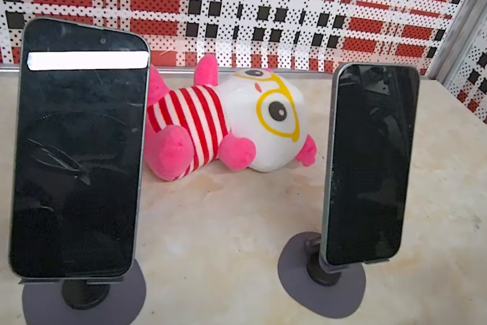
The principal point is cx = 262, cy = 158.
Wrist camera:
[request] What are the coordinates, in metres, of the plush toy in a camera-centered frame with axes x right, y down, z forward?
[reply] (-0.041, -0.033, 0.393)
